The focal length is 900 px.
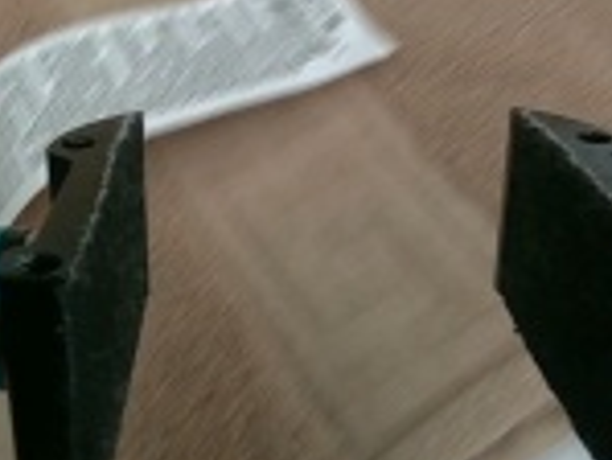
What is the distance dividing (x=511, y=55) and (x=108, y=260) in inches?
4.72

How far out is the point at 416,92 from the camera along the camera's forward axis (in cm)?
17.9

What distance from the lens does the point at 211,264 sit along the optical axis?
16.2cm

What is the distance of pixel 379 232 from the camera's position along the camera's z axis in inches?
6.55

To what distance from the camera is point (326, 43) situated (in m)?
0.182

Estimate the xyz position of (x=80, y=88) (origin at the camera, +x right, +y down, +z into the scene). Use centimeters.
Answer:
(-4.4, -2.8, 16.9)

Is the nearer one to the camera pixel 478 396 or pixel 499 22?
pixel 478 396

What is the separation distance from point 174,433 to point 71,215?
76 mm

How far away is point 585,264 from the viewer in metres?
0.091

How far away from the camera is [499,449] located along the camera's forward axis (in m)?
0.151

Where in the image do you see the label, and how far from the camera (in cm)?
[186, 71], 17.4 cm

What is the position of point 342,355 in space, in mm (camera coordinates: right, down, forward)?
(6, 21, 156)

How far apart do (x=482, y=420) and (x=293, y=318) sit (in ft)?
0.116

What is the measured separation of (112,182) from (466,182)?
9.4 centimetres

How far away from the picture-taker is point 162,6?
7.37 inches

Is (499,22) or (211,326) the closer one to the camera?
(211,326)

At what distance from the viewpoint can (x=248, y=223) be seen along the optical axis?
0.544 ft
